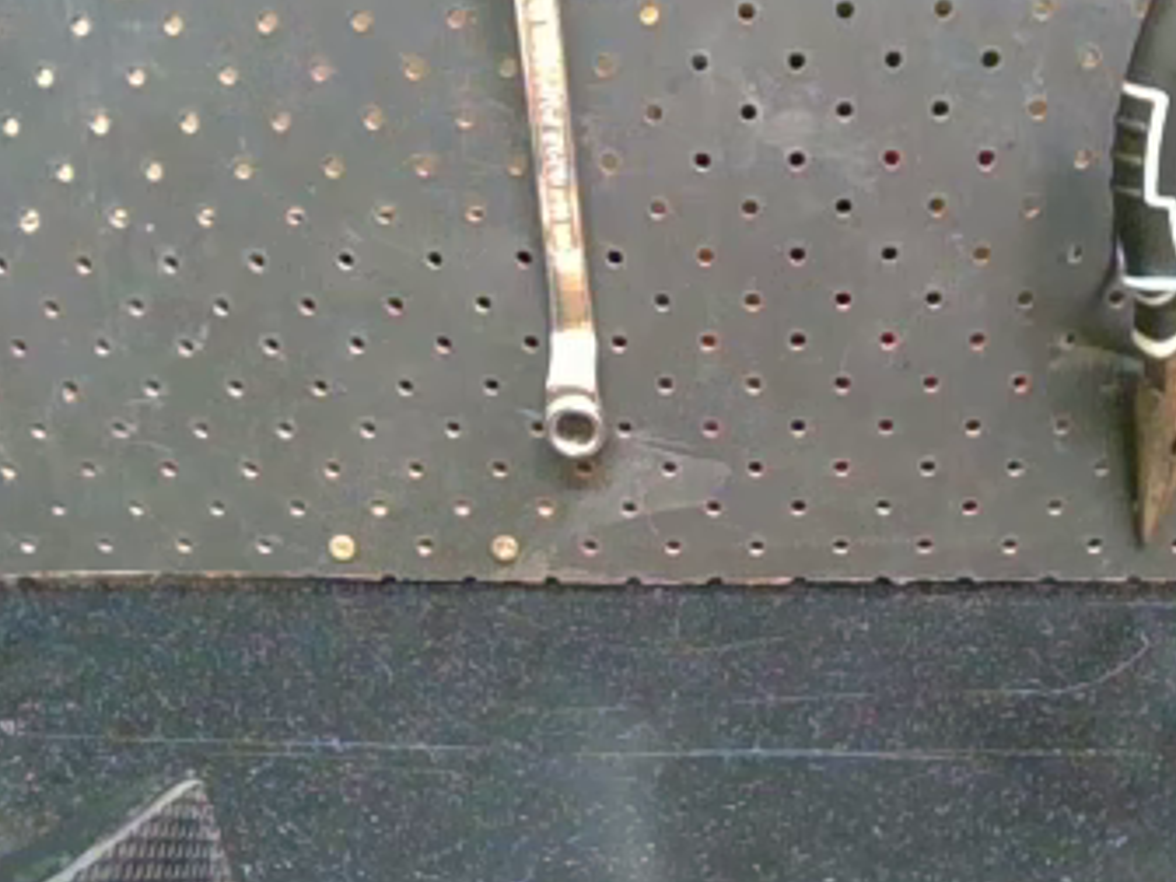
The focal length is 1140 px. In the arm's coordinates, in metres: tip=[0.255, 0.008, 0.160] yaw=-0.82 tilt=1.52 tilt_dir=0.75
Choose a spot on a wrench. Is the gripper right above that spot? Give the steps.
Wrench: at (551, 120)
Going straight down, the gripper lands: below the image
Gap right in the image: about -0.068 m
Gap up in the image: about 0.237 m
Image right, in the arm's axes = (cos(yaw), sin(yaw)) = (cos(-0.82), sin(-0.82)) = (0.682, -0.731)
Image up, in the arm's axes = (-sin(yaw), cos(yaw)) = (0.731, 0.682)
Move = gap right * image right + gap up * image up = -0.068 * (0.682, -0.731) + 0.237 * (0.731, 0.682) = (0.127, 0.211) m
Target = tip + move = (0.255, 0.008) + (0.127, 0.211) = (0.382, 0.219) m
Length of the move = sqrt(0.127^2 + 0.211^2) = 0.246 m
Lined up (within 0.02 m)? 0.246 >= 0.02, so no
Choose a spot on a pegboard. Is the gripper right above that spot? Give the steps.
Pegboard: at (106, 313)
Going straight down, the gripper lands: below the image
Gap right in the image: about -0.207 m
Gap up in the image: about 0.231 m
Image right, in the arm's axes = (cos(yaw), sin(yaw)) = (cos(-0.82), sin(-0.82)) = (0.682, -0.731)
Image up, in the arm's axes = (-sin(yaw), cos(yaw)) = (0.731, 0.682)
Move = gap right * image right + gap up * image up = -0.207 * (0.682, -0.731) + 0.231 * (0.731, 0.682) = (0.028, 0.309) m
Target = tip + move = (0.255, 0.008) + (0.028, 0.309) = (0.283, 0.317) m
Length of the move = sqrt(0.028^2 + 0.309^2) = 0.310 m
Lined up (within 0.02 m)? 0.310 >= 0.02, so no
